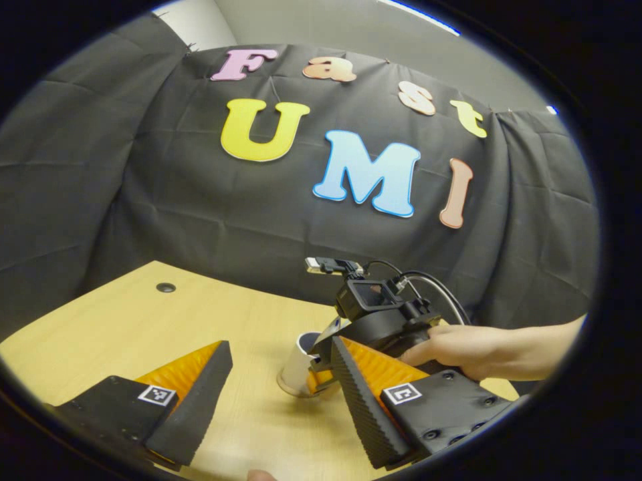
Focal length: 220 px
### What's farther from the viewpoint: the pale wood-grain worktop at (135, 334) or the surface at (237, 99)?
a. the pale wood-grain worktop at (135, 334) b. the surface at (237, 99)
b. the surface at (237, 99)

